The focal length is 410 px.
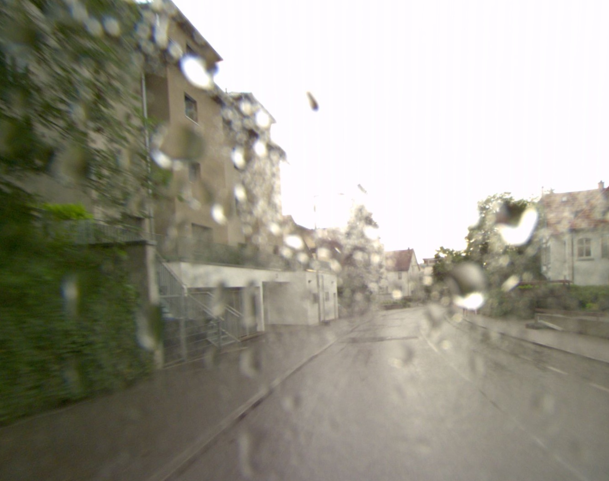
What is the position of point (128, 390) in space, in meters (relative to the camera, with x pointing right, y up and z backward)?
(-3.17, -2.78, -7.79)

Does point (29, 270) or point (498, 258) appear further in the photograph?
point (498, 258)

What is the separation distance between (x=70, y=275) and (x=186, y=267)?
699 cm

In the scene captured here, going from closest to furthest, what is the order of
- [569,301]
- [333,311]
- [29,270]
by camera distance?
[29,270] → [569,301] → [333,311]

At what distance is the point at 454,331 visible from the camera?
19.4 metres

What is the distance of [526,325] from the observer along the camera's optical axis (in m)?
20.6

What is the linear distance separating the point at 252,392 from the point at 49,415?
2949 mm

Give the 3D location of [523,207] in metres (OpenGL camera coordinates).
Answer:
(28.88, 4.37, -52.11)

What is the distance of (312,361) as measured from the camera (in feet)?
37.5

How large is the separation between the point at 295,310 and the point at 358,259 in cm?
2955

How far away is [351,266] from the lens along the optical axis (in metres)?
56.1

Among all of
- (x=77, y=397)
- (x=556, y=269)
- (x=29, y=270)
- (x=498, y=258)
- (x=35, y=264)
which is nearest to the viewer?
(x=77, y=397)

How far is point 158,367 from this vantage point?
920cm

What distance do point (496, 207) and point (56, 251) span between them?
5736 centimetres

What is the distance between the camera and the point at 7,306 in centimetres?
593

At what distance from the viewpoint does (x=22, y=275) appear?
712 centimetres

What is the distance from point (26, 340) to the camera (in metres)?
5.87

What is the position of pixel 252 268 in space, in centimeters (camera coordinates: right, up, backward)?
(-228, -143, -2013)

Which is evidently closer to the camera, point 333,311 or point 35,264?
point 35,264

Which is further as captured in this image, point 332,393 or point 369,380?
point 369,380

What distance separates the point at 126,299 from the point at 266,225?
779 inches

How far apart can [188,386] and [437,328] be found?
1726 centimetres

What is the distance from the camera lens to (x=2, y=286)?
5.97 meters
